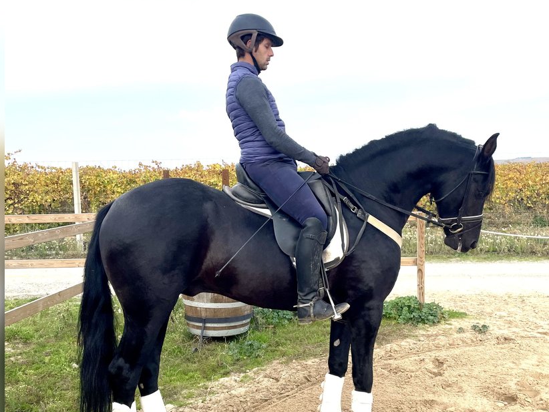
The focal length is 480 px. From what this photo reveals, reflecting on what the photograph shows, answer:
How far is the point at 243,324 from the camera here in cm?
630

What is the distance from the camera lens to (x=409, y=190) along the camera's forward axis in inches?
158

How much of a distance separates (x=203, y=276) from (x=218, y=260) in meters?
0.19

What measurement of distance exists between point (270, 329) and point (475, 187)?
3887mm

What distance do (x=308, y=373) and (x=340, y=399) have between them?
1.38 metres

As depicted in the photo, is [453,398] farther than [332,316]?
Yes

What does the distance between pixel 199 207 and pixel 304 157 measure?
0.88 metres

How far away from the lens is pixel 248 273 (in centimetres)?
360

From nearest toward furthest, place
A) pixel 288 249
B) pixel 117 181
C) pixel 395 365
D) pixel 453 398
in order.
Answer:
pixel 288 249, pixel 453 398, pixel 395 365, pixel 117 181

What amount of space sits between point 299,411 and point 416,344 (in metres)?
2.39

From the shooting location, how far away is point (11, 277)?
1088 centimetres

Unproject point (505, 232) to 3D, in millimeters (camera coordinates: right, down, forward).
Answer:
(7199, 811, 14454)

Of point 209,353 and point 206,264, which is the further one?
point 209,353

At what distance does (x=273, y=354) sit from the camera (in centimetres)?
594

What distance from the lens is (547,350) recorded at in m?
5.74

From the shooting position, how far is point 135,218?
11.3ft

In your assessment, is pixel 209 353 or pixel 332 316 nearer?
pixel 332 316

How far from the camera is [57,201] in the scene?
15658 mm

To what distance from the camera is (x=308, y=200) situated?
3.59m

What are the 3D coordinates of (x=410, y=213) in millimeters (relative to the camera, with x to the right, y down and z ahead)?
(1148, 63, 3964)

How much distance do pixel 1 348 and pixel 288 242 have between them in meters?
2.94

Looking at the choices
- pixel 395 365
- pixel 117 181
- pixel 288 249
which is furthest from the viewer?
pixel 117 181

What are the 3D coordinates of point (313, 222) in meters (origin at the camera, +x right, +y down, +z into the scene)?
(0.29, 0.12, 3.51)
